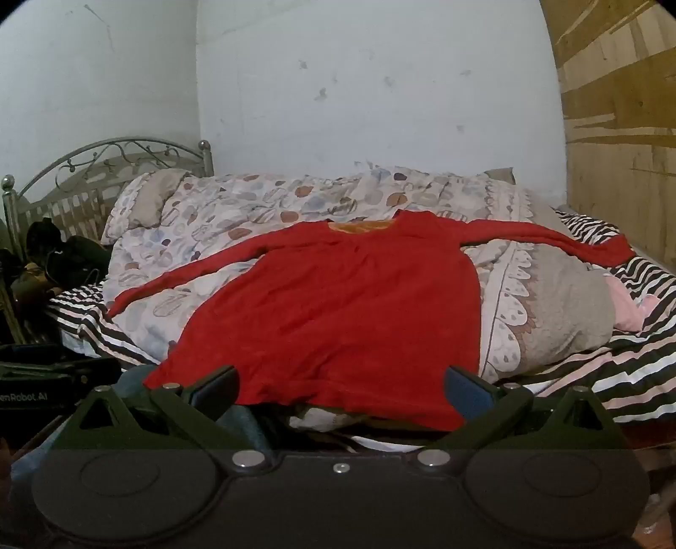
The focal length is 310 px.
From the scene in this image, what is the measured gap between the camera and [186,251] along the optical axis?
2.662 feet

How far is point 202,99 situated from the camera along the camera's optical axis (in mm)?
1895

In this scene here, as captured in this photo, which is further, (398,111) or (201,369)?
(398,111)

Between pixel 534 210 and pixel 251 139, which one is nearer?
pixel 534 210

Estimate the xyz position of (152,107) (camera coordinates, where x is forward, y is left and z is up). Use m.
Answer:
(1.516, 1.232, 1.189)

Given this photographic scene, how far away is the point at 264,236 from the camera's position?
2.341 feet

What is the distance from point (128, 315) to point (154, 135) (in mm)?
1671

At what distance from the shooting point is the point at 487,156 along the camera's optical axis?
148.5 centimetres

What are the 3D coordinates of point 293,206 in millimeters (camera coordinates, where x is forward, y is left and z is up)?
(906, 147, 250)

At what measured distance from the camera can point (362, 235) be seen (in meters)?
0.635

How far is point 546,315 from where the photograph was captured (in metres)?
0.286

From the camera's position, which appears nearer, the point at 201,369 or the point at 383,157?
the point at 201,369

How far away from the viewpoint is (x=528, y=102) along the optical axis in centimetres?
126.7

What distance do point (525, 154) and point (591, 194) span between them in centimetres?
49.2

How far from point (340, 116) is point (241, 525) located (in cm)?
195.4

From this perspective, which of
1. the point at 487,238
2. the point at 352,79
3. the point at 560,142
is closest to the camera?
the point at 487,238

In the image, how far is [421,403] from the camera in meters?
0.260

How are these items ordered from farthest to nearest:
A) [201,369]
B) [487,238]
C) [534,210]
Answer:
[534,210]
[487,238]
[201,369]

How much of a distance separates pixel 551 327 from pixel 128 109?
85.57 inches

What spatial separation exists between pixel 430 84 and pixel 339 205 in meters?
1.154

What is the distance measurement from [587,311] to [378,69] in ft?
5.774

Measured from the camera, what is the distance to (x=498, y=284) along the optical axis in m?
0.346

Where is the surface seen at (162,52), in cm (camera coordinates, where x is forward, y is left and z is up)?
(143.8, 125.3, 165.5)
